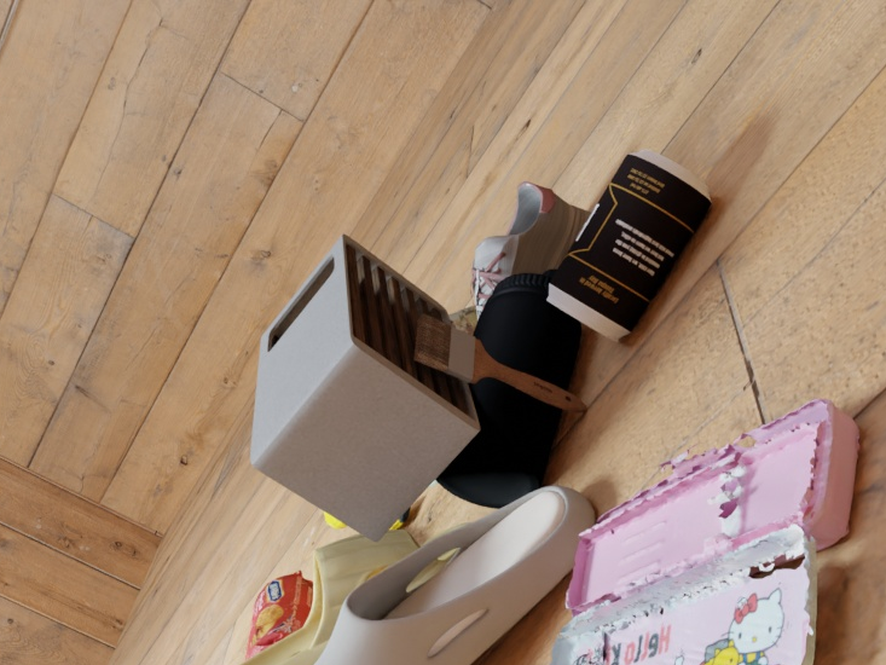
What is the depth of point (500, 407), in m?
0.84
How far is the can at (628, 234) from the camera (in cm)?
81.7
